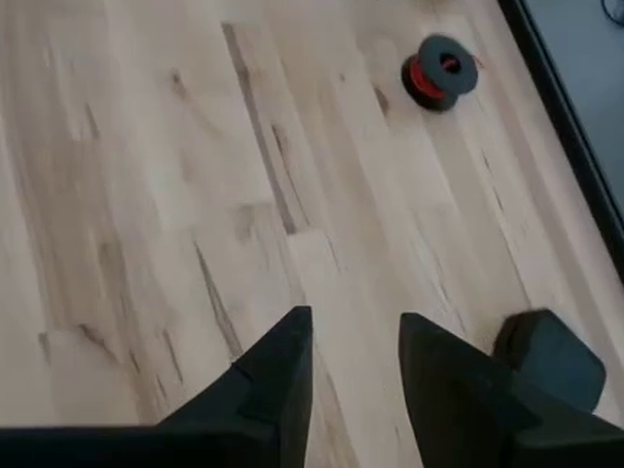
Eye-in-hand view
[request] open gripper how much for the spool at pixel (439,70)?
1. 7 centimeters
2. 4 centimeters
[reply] 1.
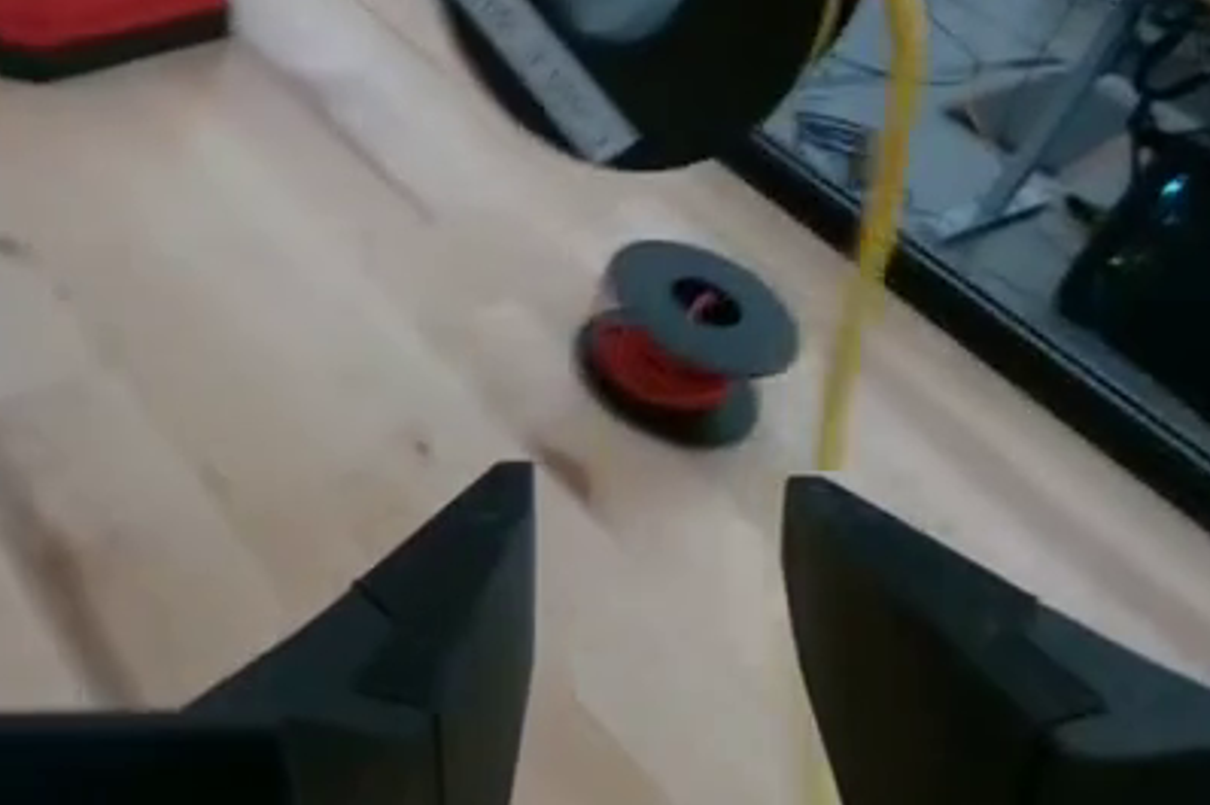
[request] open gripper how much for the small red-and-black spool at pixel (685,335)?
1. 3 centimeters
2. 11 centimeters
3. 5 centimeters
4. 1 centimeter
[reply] 3.
